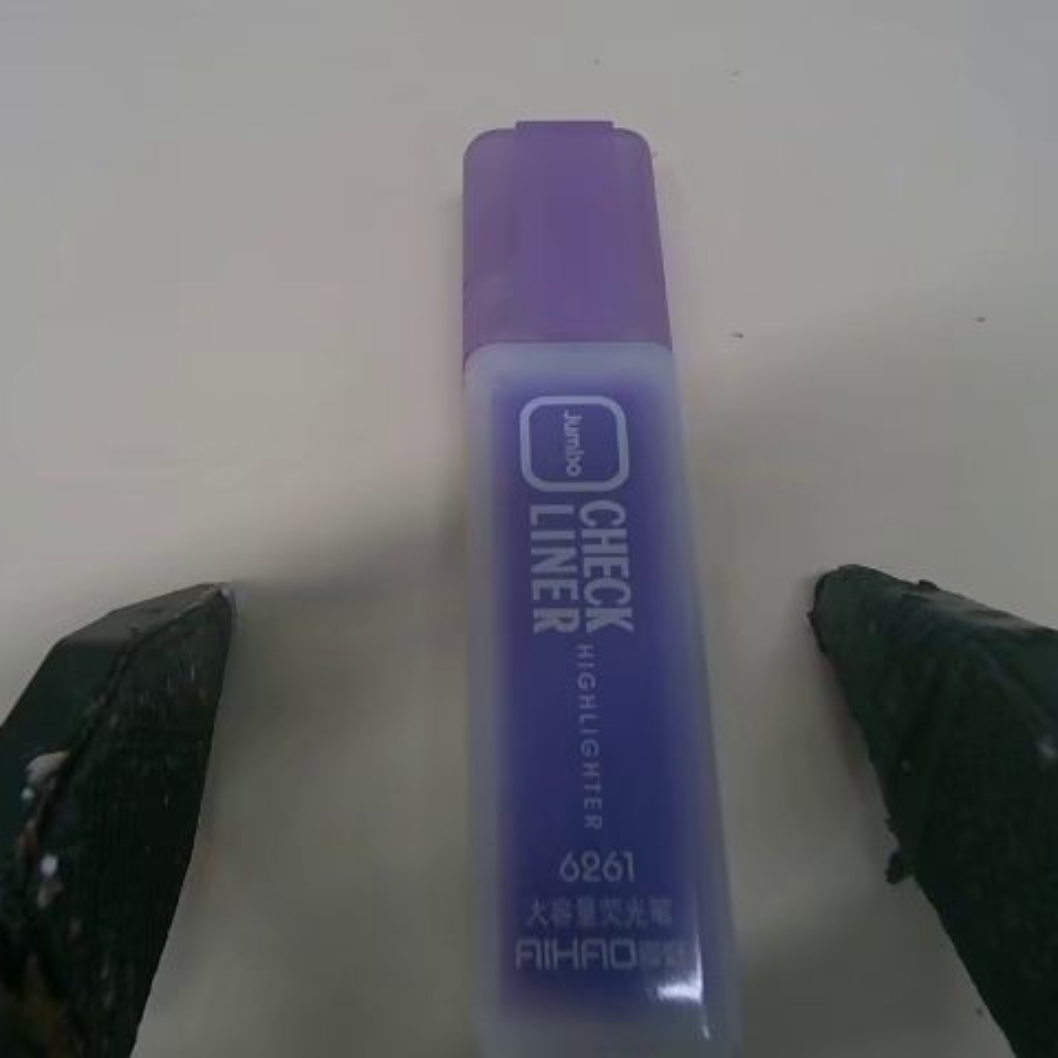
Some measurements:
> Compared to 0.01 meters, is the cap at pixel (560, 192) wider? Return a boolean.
True
